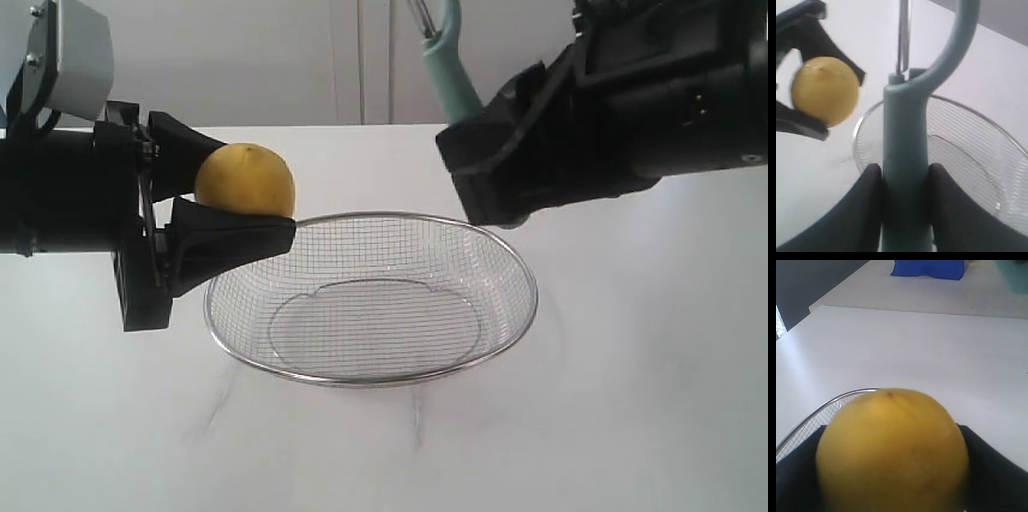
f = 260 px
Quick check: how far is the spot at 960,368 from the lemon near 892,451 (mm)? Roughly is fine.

roughly 497 millimeters

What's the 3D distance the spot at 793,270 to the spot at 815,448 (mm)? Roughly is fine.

roughly 1039 millimeters

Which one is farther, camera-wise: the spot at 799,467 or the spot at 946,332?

the spot at 946,332

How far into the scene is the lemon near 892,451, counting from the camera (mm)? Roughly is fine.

roughly 80 millimeters

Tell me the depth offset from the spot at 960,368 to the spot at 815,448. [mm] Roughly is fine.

roughly -464 millimeters

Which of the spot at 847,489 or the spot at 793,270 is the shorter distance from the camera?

the spot at 847,489

